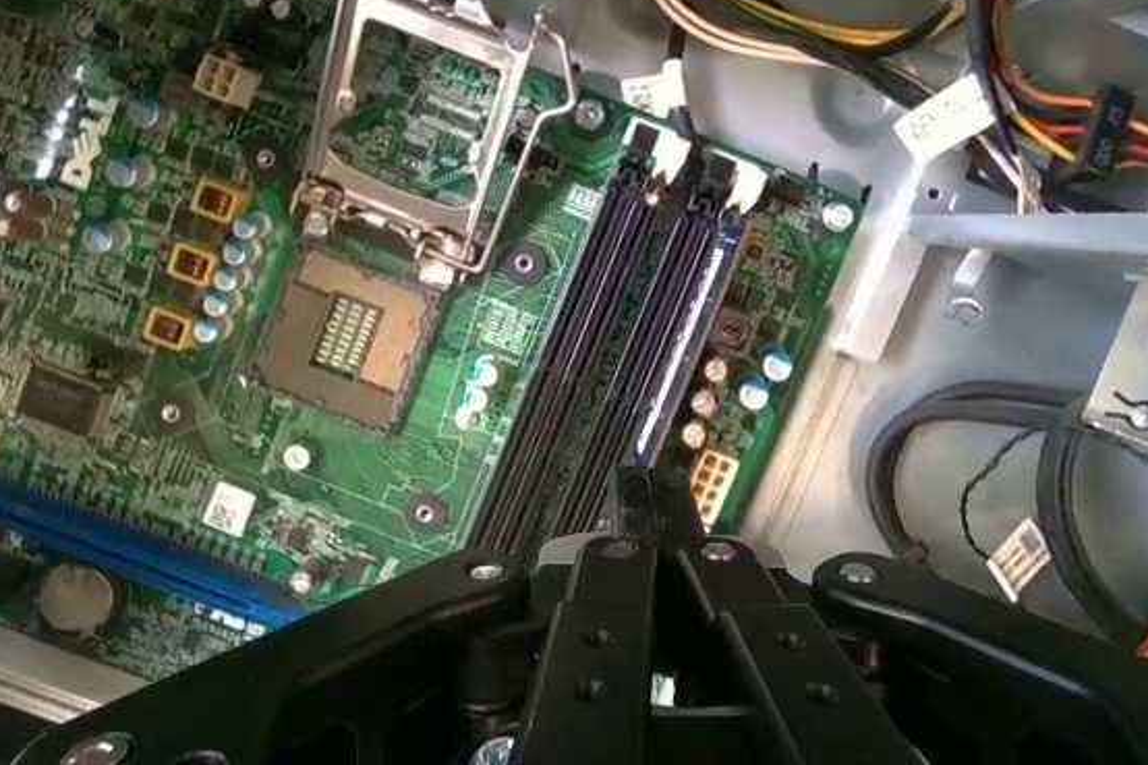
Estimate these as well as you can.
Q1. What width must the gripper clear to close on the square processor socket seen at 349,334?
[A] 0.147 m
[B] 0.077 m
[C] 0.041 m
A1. C

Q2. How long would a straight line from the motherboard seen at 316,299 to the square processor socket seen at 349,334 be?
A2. 0.013 m.

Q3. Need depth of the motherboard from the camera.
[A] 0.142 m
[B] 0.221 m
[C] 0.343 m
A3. B

